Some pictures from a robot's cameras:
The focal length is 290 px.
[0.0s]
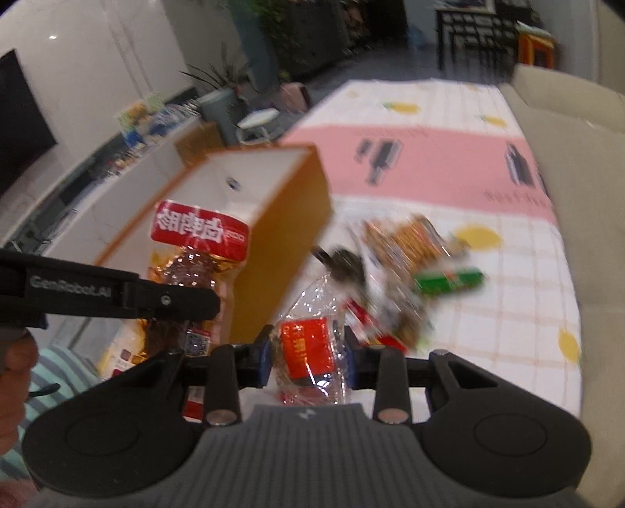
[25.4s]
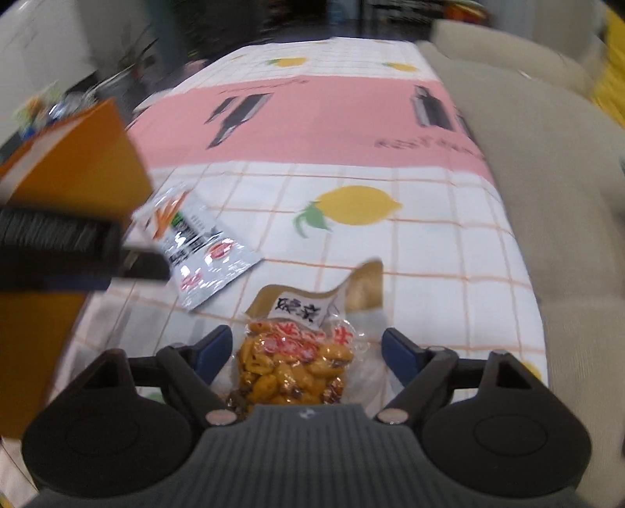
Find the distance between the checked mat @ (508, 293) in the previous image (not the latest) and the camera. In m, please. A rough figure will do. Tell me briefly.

The checked mat @ (508, 293) in the previous image (not the latest) sits about 0.3 meters away.

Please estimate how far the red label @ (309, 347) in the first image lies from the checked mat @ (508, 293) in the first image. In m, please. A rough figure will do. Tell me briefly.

That's roughly 0.3 meters.

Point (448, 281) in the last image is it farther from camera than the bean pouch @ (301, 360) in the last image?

Yes

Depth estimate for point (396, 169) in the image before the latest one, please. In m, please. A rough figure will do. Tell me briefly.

0.5 meters.

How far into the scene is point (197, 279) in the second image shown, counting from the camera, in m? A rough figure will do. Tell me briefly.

The depth is 0.2 meters.

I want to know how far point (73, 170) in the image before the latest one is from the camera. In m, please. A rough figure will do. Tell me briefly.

About 1.2 meters.

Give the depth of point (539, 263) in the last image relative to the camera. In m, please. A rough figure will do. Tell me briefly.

Roughly 0.2 meters.

